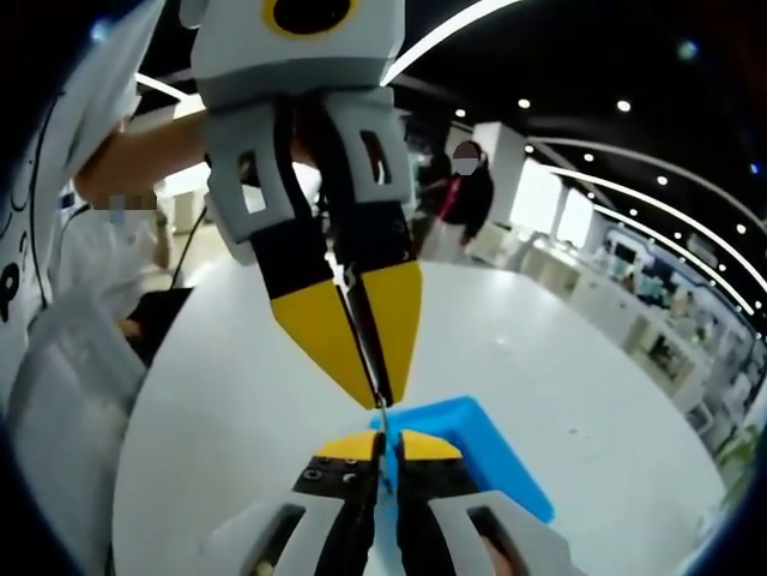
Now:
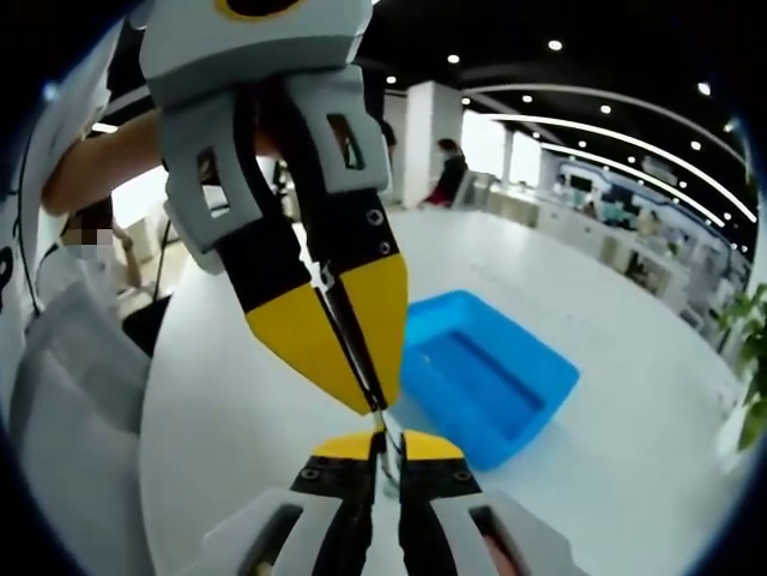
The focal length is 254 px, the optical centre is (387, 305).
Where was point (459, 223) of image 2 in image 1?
[491, 285]
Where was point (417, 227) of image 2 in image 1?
[449, 282]
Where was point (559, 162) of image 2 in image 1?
[607, 227]
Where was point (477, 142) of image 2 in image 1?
[533, 193]
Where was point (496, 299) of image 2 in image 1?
[503, 392]
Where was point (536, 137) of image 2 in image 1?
[590, 197]
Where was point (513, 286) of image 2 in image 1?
[526, 377]
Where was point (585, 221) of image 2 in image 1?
[621, 294]
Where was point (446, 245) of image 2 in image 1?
[472, 311]
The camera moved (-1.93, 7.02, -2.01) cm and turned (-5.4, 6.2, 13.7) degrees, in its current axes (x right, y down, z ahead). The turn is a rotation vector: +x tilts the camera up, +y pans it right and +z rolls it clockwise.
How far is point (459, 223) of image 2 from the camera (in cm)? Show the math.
Match in image 1: (491, 285)
Lens distortion: too large to triangulate
Depth by eye: about 83.8 cm
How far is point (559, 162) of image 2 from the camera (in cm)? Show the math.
Match in image 1: (607, 227)
Lens distortion: too large to triangulate
Depth by eye: about 333.3 cm
